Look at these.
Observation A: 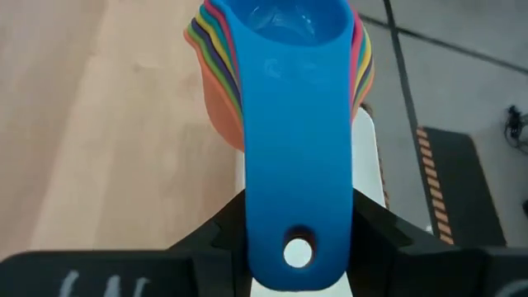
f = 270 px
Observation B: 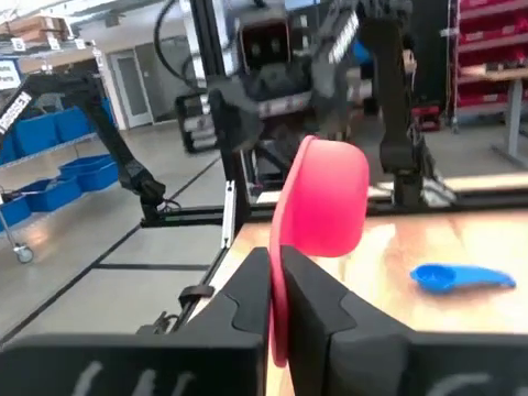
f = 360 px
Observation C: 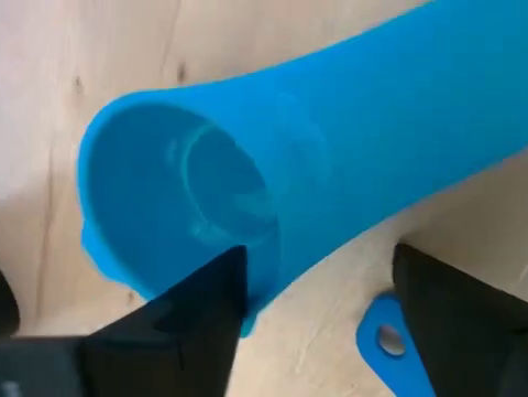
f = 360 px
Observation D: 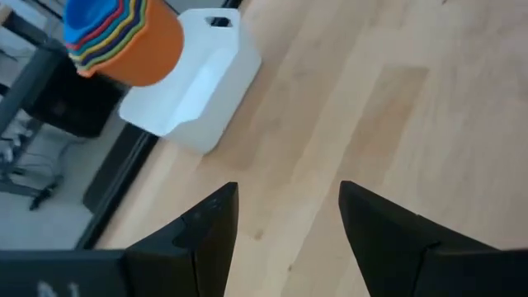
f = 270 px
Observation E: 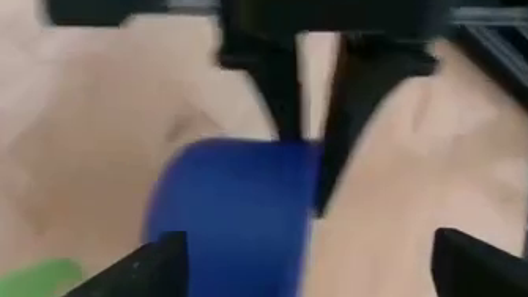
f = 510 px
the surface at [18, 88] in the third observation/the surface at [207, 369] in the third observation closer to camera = the surface at [207, 369] in the third observation
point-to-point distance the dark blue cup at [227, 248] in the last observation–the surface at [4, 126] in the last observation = 0.142 m
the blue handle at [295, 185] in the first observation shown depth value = 0.074 m
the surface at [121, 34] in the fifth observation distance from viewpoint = 0.270 m
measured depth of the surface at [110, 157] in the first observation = 0.268 m
